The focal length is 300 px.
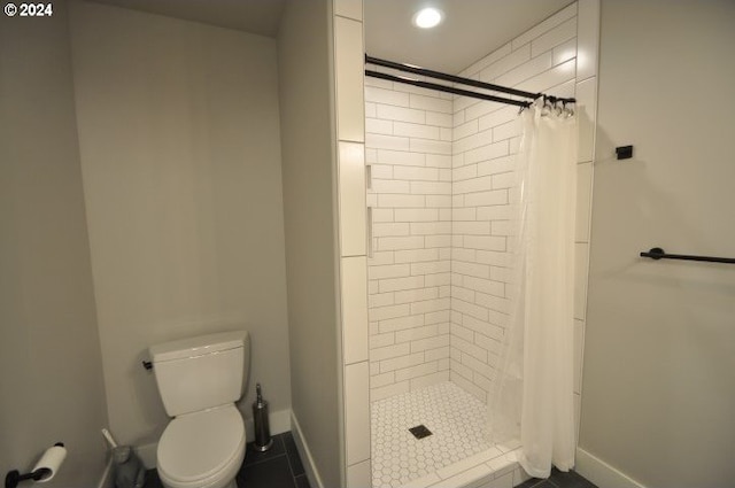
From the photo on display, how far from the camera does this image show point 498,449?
160cm

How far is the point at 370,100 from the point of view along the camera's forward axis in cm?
204

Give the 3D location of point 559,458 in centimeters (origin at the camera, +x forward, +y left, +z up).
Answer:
(155, -101, -113)

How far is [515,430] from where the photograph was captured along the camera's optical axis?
5.41 feet

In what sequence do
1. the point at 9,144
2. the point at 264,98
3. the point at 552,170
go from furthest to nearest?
the point at 264,98 > the point at 552,170 > the point at 9,144

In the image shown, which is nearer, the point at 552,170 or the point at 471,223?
the point at 552,170

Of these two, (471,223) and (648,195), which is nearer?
(648,195)

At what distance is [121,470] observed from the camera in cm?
153

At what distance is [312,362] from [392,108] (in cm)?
175

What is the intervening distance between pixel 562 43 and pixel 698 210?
1.06 m

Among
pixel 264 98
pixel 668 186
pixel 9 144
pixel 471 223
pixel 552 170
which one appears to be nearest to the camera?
pixel 9 144

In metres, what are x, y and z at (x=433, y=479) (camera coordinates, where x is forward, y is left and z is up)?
(1.42, -0.32, -1.13)

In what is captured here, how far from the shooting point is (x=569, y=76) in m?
1.56

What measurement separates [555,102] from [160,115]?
208 centimetres

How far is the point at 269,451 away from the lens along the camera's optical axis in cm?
182

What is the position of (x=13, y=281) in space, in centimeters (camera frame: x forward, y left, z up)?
(96, 115, -12)

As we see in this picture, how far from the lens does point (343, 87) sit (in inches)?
39.5

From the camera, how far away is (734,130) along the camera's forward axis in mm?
1055

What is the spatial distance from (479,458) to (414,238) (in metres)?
1.38

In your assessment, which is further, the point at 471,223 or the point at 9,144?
the point at 471,223

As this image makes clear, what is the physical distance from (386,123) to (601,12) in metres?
1.23

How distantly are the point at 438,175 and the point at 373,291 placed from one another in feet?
3.37

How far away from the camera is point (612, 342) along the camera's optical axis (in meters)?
1.43
